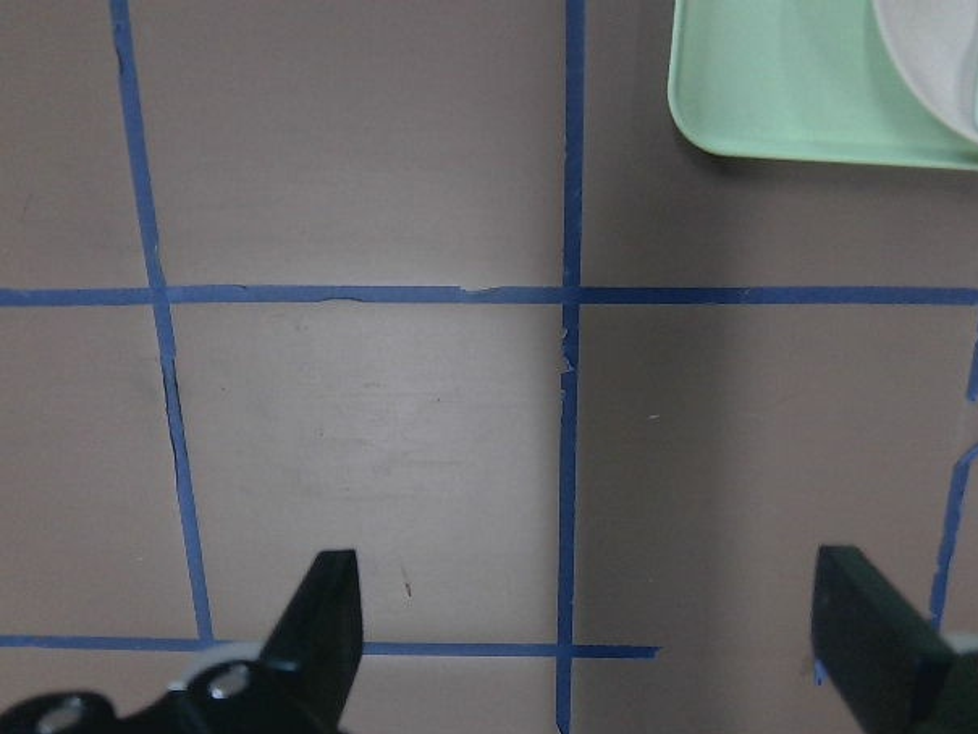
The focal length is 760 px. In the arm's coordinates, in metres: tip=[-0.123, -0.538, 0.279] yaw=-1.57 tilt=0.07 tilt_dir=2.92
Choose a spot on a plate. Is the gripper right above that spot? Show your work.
Plate: at (931, 36)
Where the gripper would land: (568, 319)
Offset right in the picture: about 0.188 m
Offset up in the picture: about 0.147 m
Picture right, in the arm's axes = (cos(yaw), sin(yaw)) = (cos(-1.57), sin(-1.57)) = (0.001, -1.000)
Picture up, in the arm's axes = (-sin(yaw), cos(yaw)) = (1.000, 0.001)
Move = offset right * picture right + offset up * picture up = 0.188 * (0.001, -1.000) + 0.147 * (1.000, 0.001) = (0.147, -0.188) m
New position = tip + move = (-0.123, -0.538) + (0.147, -0.188) = (0.024, -0.726) m
Distance to move = sqrt(0.147^2 + (-0.188)^2) = 0.239 m
Lined up (within 0.02 m)? 0.239 >= 0.02, so no
